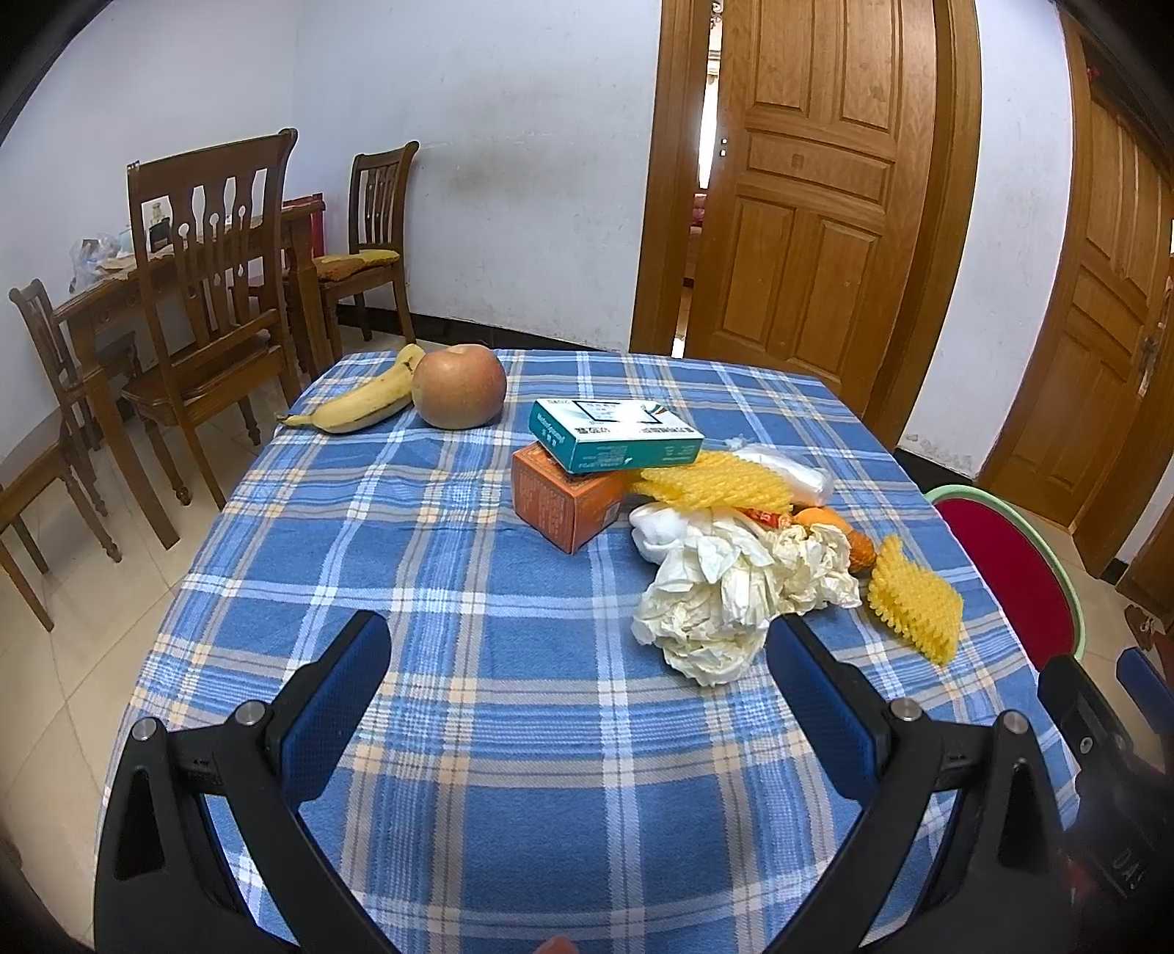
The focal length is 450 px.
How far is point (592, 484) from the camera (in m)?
0.232
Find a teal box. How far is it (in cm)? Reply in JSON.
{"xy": [616, 434], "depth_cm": 22.9}
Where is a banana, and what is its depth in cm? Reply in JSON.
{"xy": [360, 404], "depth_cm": 31.8}
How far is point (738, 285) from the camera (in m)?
1.525
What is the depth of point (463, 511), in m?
0.270
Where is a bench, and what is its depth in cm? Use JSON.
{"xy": [439, 734], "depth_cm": 16.3}
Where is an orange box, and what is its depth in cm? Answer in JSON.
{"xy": [565, 505], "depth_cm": 23.1}
